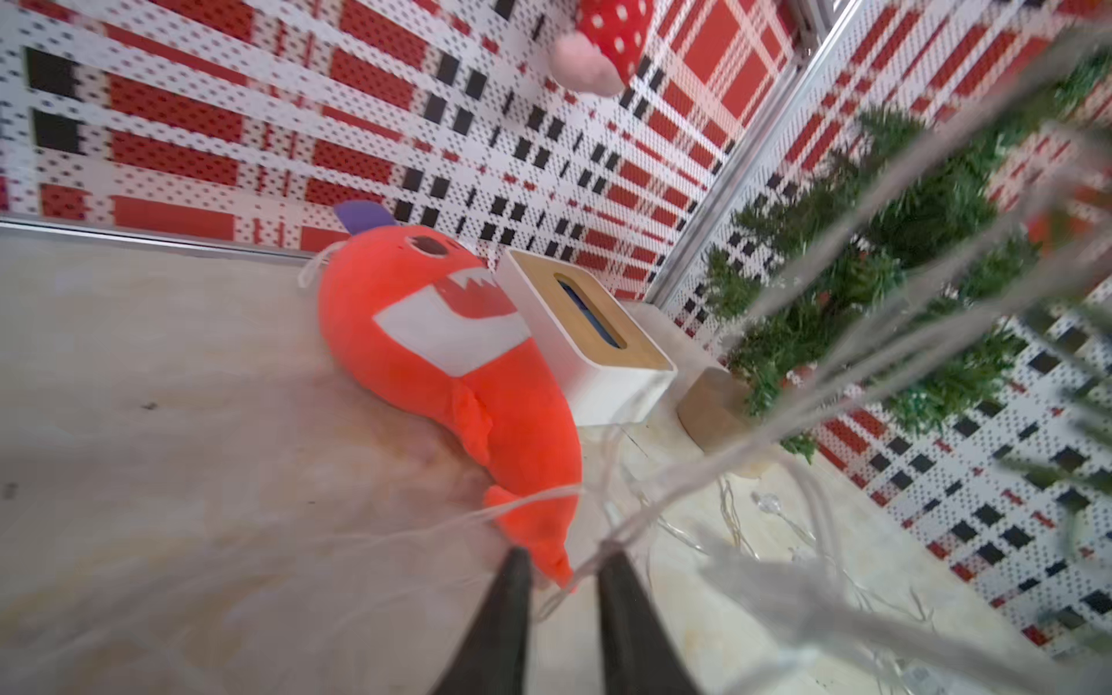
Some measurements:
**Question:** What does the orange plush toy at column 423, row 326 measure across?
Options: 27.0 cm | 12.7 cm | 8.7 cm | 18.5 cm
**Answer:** 8.7 cm

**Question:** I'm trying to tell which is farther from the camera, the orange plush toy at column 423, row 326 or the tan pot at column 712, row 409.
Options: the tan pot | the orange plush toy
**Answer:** the tan pot

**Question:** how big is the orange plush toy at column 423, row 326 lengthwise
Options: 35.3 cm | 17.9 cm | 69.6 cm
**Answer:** 17.9 cm

